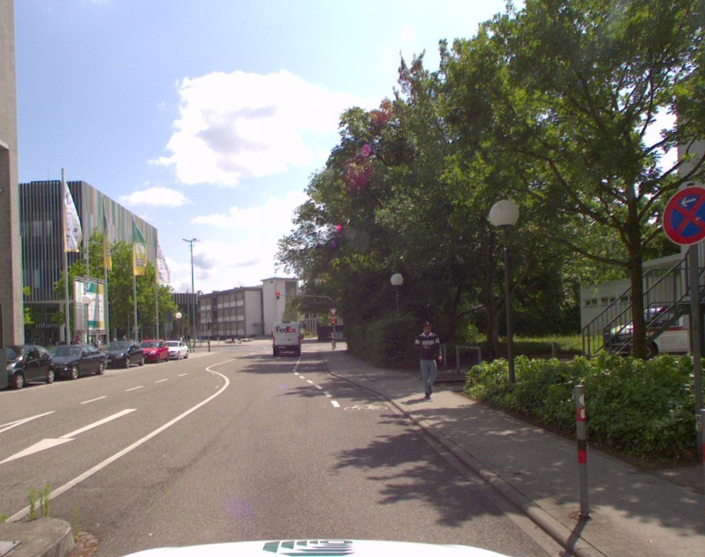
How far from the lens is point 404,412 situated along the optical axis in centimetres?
1049

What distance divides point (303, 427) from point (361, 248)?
2039cm

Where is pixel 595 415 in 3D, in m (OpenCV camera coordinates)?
(2.97, 1.70, 7.05)

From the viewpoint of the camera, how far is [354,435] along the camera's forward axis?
8153mm

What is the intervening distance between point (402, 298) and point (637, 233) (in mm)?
35258

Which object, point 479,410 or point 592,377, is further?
point 479,410

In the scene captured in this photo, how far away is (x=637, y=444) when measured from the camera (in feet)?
20.7

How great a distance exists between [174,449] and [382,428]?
10.9ft

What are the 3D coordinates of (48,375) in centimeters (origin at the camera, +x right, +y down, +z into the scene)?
(-1128, 350, 1906)

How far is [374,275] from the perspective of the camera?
107 ft

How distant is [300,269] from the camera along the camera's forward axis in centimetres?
4092

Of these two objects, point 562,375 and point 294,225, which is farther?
point 294,225

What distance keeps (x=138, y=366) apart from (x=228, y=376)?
12.8 metres

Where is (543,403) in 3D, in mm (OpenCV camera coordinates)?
(2910, 1939, 8759)

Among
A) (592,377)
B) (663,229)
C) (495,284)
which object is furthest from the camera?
(495,284)

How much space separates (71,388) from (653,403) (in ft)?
54.7

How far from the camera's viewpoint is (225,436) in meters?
8.10

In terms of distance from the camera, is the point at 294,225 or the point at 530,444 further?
the point at 294,225

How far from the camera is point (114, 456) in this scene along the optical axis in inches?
260

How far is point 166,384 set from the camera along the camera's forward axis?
17657 mm

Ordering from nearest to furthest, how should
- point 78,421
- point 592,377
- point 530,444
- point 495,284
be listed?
point 530,444, point 592,377, point 78,421, point 495,284

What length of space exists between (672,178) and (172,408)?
10494 millimetres

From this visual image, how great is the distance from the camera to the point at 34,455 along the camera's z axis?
6.59 metres
